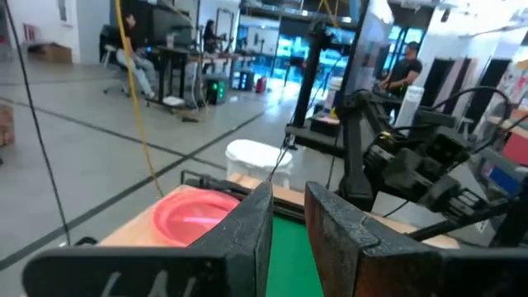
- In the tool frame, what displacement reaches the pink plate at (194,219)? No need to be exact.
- left by 0.13 m / down by 0.21 m / forward by 0.29 m
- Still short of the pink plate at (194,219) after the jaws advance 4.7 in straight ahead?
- yes
